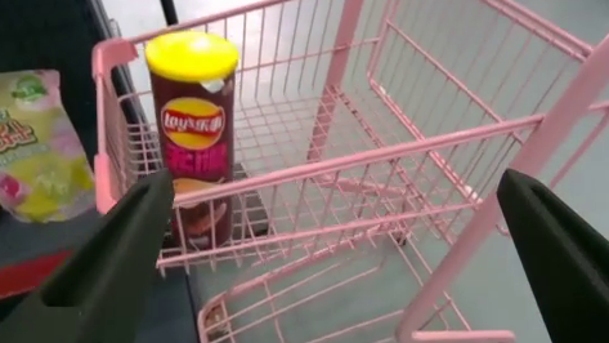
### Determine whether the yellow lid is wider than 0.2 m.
No.

